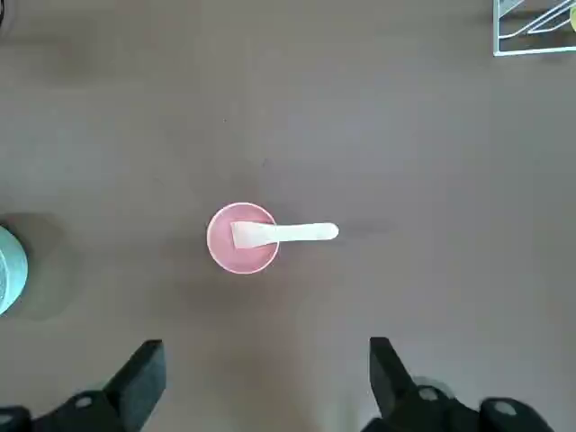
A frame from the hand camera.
**Question:** Guess how far the spot at pixel (76,283) is from the lens.
1: 115.4 cm 2: 64.6 cm
**Answer:** 2

**Question:** Depth of the spot at pixel (158,67) from the viewer?
1: 59.9 cm 2: 127.9 cm
**Answer:** 1

**Question:** Find the distance between the spot at pixel (241,305) and the camera.
1: 45.3 cm 2: 64.7 cm 3: 132.2 cm 4: 92.5 cm
**Answer:** 2

**Question:** What's the z-distance of the spot at pixel (494,331) from the camera?
1: 42.6 cm 2: 18.4 cm 3: 28.0 cm 4: 64.7 cm
**Answer:** 4

**Question:** How much distance separates the camera from the spot at pixel (303,92)?
1: 60.1 cm 2: 31.3 cm
**Answer:** 1

**Question:** Report the depth value at the spot at pixel (135,344).
1: 65.8 cm 2: 179.4 cm 3: 108.6 cm 4: 296.3 cm
**Answer:** 1

**Question:** Need depth of the spot at pixel (481,328) from the camera.
1: 35.6 cm 2: 64.7 cm
**Answer:** 2

